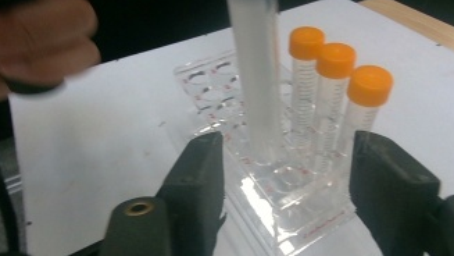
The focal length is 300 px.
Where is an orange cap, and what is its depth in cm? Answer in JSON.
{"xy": [371, 78], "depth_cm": 14.6}
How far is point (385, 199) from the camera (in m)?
0.085
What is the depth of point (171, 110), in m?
0.322
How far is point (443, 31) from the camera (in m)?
0.461
